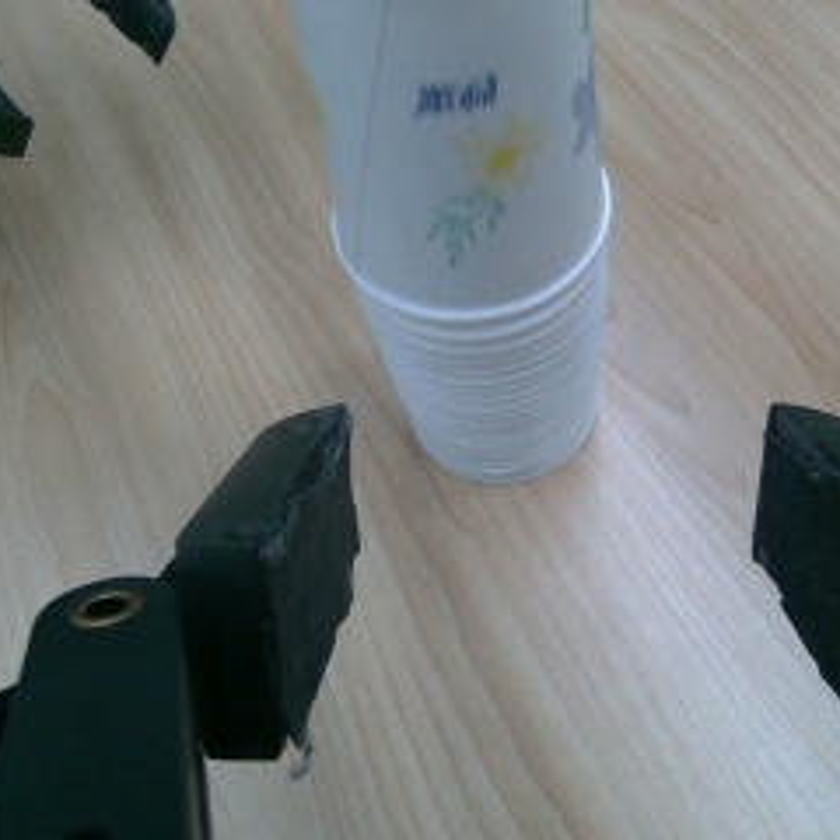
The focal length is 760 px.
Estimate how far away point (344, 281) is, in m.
0.327
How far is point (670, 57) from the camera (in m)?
0.369
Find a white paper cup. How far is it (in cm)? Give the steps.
Pixel: (495, 365)
Edges: (384, 355), (603, 327)
Apparent size = √((603 - 384)² + (355 - 327)²) = 221 px
Real size ≈ 6.4 cm
Distance = focal length · real size / apparent size = 760 · 6.4 / 221 = 22.0 cm
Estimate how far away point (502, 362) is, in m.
0.204
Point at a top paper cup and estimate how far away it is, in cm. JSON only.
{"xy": [453, 78], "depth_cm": 13.4}
